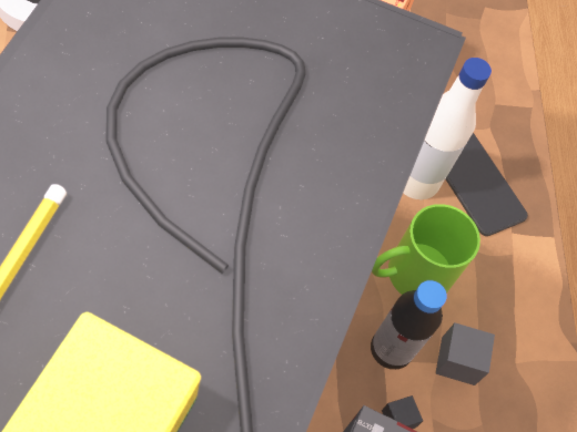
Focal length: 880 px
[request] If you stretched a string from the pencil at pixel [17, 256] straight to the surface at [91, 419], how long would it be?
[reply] 12 centimeters.
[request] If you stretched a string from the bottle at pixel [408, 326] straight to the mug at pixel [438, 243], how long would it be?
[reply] 19 centimeters.
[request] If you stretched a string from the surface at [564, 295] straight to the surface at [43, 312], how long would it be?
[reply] 78 centimeters.
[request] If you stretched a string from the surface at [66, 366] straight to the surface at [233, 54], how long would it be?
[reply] 25 centimeters.
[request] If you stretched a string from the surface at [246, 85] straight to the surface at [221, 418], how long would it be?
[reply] 22 centimeters.
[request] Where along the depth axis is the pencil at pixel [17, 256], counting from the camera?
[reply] 49 centimeters.
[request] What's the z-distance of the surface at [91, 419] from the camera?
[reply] 42 centimeters.
